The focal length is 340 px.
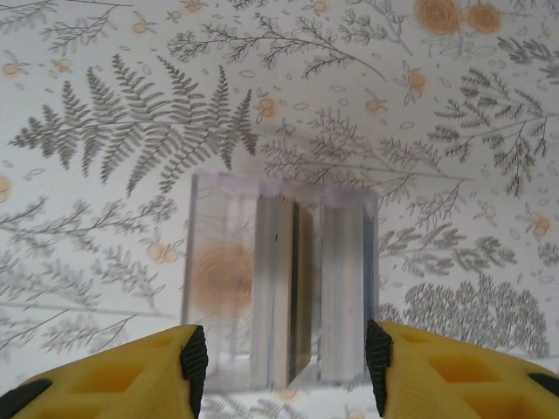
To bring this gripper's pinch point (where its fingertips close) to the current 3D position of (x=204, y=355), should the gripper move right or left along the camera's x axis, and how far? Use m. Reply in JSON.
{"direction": "left", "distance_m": 0.022}

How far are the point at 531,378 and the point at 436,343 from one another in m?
0.018

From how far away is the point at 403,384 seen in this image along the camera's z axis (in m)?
0.069

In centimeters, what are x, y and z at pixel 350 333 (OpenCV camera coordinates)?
(3.5, 6.3, 17.2)

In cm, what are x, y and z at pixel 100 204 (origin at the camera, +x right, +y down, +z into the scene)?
(-11.7, -0.3, 21.7)

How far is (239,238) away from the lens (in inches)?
8.82

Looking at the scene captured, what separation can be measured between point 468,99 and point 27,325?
34.1 cm

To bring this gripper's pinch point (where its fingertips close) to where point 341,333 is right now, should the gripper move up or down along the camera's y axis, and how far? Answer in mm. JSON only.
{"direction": "down", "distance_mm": 27}

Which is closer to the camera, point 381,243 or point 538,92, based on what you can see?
point 381,243

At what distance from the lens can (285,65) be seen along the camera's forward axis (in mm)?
251

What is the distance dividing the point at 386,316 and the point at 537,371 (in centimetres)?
17.0

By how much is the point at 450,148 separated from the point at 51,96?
0.283 metres

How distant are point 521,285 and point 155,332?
0.827 ft

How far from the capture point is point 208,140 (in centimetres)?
23.3

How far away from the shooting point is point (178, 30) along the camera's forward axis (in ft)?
0.805

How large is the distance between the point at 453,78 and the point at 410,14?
0.205 feet

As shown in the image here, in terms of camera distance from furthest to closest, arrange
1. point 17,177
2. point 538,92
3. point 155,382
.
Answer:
point 538,92, point 17,177, point 155,382

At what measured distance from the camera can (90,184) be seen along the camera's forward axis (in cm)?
21.9

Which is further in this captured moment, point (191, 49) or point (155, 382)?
point (191, 49)

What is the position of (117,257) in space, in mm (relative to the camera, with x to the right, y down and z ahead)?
(-103, 31, 213)

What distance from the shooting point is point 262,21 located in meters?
0.255

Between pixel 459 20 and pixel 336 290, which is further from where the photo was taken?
pixel 459 20

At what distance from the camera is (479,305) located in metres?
0.235

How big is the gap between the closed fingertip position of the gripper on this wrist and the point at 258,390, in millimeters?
139

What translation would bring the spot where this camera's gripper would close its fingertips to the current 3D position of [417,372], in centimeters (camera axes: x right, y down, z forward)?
(2.4, -0.5, -3.0)

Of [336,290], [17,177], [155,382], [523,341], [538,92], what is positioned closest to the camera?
[155,382]

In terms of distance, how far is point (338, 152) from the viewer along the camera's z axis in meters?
0.243
